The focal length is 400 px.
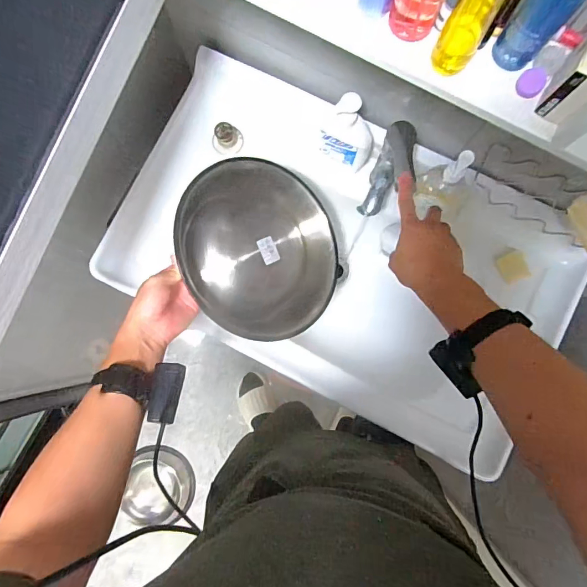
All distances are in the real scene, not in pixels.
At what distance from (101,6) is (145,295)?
1.031 feet

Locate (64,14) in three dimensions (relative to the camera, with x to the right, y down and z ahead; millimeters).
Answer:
(-203, -247, 357)

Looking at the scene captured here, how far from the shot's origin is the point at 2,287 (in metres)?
0.37

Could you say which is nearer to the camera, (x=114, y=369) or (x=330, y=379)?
(x=114, y=369)

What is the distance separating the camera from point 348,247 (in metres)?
0.86

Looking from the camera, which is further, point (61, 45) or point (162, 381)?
point (162, 381)

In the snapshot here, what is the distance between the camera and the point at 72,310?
886 millimetres

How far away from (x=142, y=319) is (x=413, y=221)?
1.232ft

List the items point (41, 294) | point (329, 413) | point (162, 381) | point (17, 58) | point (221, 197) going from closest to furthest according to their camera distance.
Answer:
point (17, 58)
point (162, 381)
point (221, 197)
point (41, 294)
point (329, 413)

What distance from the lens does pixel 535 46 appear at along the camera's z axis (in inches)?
14.69

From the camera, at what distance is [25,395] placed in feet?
2.80

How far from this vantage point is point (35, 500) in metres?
0.37

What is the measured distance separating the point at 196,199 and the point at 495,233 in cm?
55.9

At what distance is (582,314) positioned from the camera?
91.3 centimetres

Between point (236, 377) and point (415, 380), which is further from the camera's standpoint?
point (236, 377)

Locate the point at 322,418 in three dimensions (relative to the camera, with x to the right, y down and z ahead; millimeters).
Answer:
(101, 431, 1392)

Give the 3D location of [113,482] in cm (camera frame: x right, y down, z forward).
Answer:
(-18.5, 19.5, 41.7)

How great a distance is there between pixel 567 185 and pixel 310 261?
1.372ft

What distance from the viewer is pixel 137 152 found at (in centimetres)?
88.5

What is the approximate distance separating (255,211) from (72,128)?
0.988 feet

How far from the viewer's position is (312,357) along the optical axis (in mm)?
753

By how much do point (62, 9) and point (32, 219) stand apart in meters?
0.19

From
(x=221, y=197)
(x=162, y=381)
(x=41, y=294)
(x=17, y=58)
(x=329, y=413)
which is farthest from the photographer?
(x=329, y=413)
